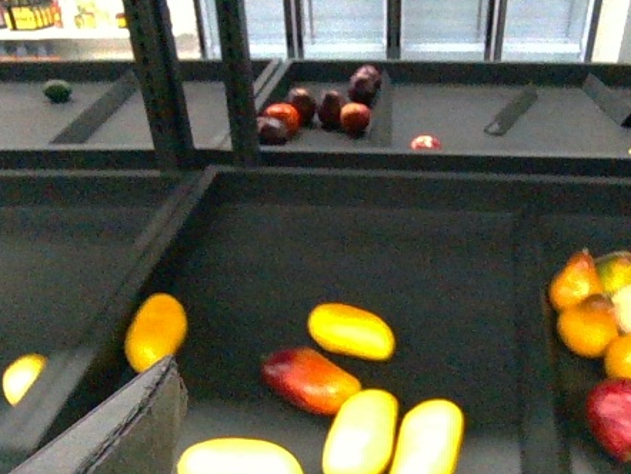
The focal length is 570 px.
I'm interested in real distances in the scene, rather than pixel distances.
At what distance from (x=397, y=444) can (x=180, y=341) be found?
0.324m

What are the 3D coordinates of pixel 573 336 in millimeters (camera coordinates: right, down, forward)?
(322, 124, 685)

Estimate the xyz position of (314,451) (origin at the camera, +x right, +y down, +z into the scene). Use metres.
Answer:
(0.000, 0.228, 0.601)

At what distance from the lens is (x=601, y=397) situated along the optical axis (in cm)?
57.9

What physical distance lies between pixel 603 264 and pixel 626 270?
31 mm

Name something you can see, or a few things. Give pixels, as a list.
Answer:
- dark green fruit (60, 90)

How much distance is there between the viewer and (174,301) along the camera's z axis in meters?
0.777

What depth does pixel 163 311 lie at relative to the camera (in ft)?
2.458

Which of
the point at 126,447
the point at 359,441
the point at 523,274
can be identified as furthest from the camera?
the point at 523,274

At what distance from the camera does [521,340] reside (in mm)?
711

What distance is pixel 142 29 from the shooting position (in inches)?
36.44

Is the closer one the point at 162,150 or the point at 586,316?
the point at 586,316

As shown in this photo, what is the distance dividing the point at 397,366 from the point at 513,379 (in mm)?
141

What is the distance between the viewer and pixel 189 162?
107.7 cm

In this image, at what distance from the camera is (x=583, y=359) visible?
0.687m

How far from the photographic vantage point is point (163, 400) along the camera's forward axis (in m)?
0.092

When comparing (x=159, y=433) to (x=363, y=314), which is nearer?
(x=159, y=433)

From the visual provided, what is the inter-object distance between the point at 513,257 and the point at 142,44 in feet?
2.252
